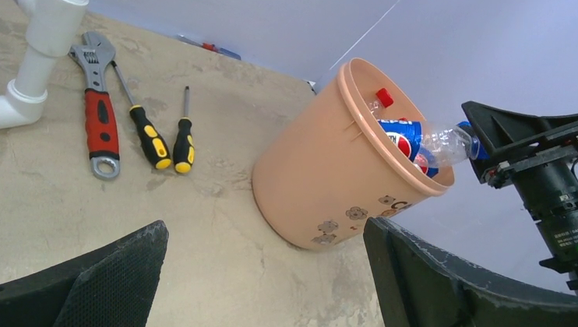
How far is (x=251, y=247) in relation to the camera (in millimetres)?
490

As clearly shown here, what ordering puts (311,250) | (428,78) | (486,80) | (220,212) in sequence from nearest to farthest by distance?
(220,212)
(311,250)
(486,80)
(428,78)

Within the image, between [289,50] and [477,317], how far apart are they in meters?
0.876

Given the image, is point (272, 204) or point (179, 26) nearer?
point (272, 204)

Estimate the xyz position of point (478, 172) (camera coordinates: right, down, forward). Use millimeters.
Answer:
(235, 11, 411)

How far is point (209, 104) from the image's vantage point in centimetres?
61.9

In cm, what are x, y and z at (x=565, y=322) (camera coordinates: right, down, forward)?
(4.1, 2.4, 4.9)

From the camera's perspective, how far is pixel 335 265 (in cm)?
59.5

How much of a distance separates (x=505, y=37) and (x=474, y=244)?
0.459m

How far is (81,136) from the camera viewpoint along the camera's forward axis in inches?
16.14

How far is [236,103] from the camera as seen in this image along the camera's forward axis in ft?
2.240

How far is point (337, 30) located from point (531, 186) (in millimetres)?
657

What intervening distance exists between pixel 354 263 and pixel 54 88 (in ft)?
1.822

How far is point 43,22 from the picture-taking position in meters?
0.284

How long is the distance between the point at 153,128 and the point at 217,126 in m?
0.147

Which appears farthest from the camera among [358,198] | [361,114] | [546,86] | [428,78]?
[428,78]

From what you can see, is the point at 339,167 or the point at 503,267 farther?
the point at 503,267

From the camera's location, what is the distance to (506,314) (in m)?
0.060

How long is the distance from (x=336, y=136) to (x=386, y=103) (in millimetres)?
180

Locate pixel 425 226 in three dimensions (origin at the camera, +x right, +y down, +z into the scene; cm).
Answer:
(33.8, 15.7, 82.1)

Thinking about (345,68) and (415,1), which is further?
(415,1)

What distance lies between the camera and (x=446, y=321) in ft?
0.261

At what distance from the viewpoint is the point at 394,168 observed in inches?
15.77
